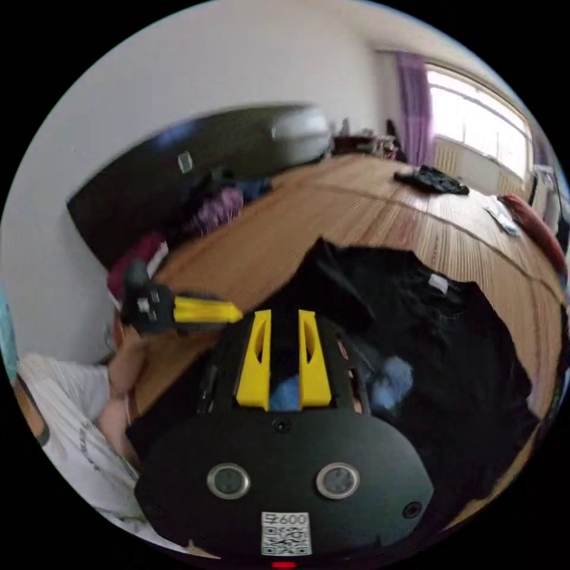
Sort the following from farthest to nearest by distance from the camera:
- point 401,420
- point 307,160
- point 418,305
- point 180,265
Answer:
point 307,160, point 180,265, point 418,305, point 401,420

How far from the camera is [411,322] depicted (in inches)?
11.74

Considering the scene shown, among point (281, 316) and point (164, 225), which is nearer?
point (281, 316)

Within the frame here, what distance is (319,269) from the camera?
438mm

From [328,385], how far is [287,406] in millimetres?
258

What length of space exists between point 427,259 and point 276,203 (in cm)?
70.6

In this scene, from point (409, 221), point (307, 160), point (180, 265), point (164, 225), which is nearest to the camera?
point (409, 221)

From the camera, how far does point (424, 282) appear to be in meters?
0.339

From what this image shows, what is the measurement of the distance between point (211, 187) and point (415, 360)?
1132 millimetres

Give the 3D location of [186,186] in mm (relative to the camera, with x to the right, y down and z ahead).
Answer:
(-701, -758, 938)

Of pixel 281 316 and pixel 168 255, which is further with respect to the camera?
pixel 168 255

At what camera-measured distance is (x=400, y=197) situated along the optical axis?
24.54 inches

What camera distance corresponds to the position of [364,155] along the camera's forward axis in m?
1.382

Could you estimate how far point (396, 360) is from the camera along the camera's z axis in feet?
0.876

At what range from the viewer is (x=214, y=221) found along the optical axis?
757 mm

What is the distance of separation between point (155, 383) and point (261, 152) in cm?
170.4

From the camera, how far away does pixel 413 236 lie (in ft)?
1.465

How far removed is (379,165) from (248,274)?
1.501m

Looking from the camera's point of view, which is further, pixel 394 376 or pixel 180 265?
pixel 180 265

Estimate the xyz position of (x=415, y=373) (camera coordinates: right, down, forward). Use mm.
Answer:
(257, 158, 240)

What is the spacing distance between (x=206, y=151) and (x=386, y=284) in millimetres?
1438

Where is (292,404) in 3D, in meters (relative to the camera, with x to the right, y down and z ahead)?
(0.016, 0.202, 0.261)

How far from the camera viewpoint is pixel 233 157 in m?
1.056
